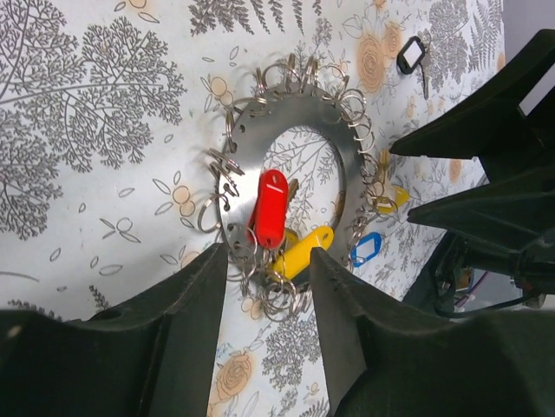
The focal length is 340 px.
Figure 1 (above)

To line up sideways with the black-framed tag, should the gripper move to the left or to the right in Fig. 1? right
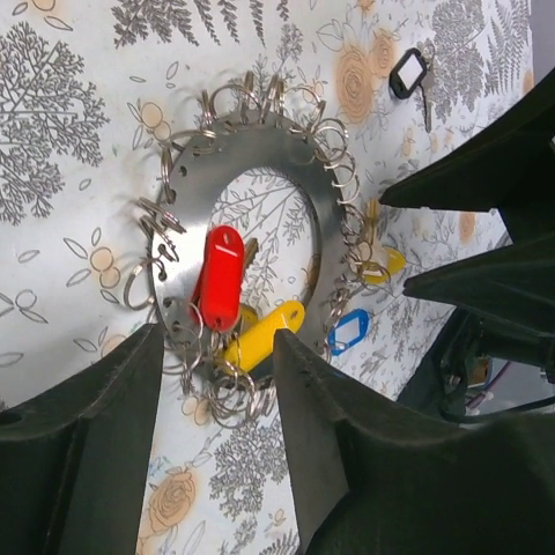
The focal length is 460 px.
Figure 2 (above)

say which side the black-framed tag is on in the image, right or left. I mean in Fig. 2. right
